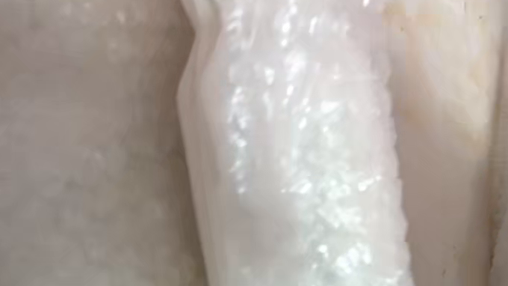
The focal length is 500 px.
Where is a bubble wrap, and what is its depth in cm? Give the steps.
Position in the image: (290, 126)
Opposite edges: (187, 151), (393, 128)
Span in pixels = sqrt((393 - 187)^2 + (151 - 128)^2) = 207 px
Physical span ≈ 6.0 cm
Distance from the camera = focal length * physical span / span in pixels = 500 * 6.0 / 207 = 14.5 cm
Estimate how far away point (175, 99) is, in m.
0.168
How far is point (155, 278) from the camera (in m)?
0.155
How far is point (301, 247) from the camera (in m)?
0.137
